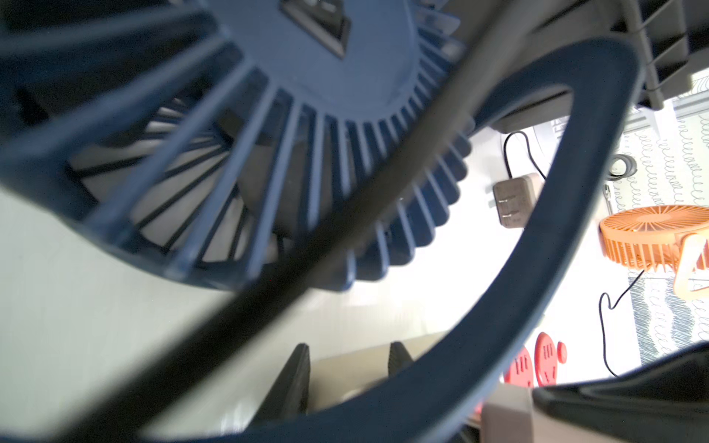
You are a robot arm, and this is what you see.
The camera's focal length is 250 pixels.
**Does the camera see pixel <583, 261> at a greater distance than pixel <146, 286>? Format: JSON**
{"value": true}

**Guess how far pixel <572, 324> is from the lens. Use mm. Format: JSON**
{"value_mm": 292}

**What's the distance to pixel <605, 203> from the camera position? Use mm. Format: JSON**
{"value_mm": 484}

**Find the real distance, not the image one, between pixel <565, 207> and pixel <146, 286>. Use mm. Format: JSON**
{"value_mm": 117}

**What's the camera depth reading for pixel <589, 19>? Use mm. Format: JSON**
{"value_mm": 120}

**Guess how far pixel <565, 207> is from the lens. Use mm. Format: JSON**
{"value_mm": 61}

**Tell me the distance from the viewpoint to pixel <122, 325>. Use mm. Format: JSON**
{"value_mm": 71}

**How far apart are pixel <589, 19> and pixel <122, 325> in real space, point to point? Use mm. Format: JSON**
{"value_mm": 222}

